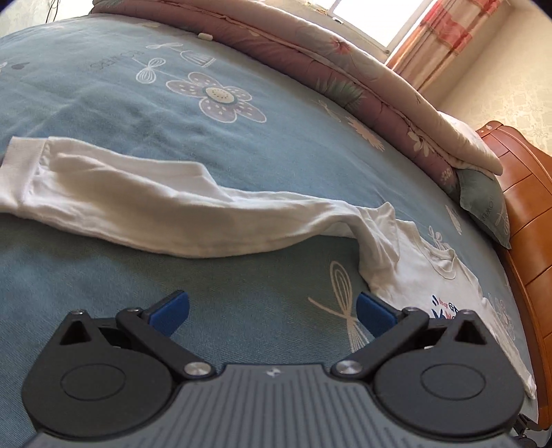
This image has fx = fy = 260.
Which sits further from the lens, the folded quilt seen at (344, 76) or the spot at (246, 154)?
folded quilt seen at (344, 76)
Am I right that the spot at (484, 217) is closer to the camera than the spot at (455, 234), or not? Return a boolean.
false
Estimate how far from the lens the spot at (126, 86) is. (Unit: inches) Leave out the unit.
11.0
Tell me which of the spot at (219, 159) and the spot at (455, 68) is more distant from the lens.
spot at (455, 68)
